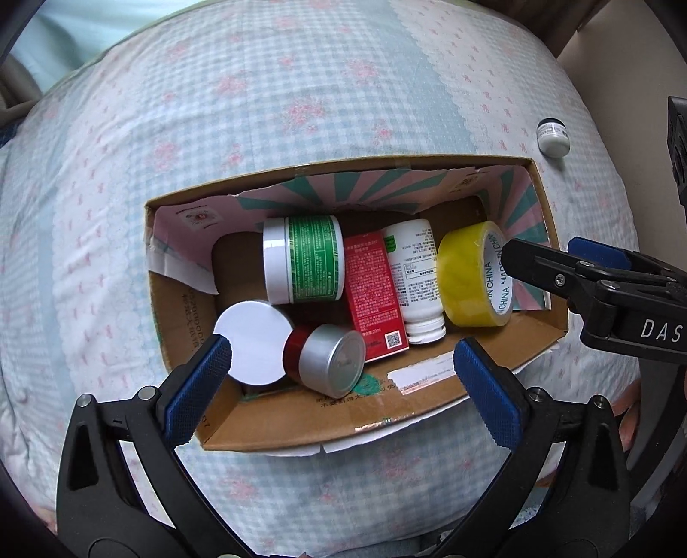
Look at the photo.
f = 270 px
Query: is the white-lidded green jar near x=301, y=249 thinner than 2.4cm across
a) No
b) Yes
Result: a)
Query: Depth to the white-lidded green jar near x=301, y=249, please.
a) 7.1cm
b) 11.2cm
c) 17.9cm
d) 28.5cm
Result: c)
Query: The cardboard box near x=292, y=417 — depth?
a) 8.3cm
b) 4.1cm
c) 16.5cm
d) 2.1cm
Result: c)
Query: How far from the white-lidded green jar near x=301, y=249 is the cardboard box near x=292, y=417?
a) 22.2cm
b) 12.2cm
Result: b)
